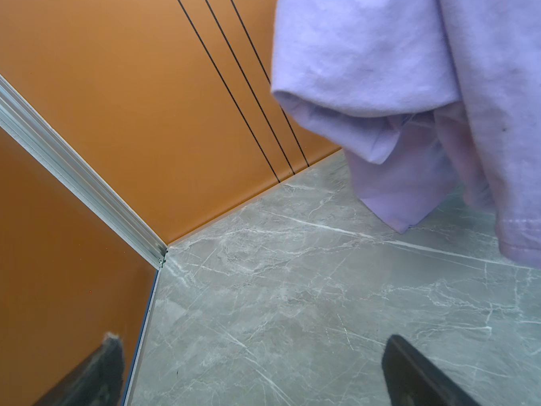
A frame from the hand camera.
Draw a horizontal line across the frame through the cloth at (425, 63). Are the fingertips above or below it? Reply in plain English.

The fingertips appear below the cloth at (425, 63) in the frame.

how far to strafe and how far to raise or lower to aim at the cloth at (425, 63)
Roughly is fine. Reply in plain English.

Pointing the fingers straight at the cloth at (425, 63) calls for a shift of 4 in right and 3 in up.

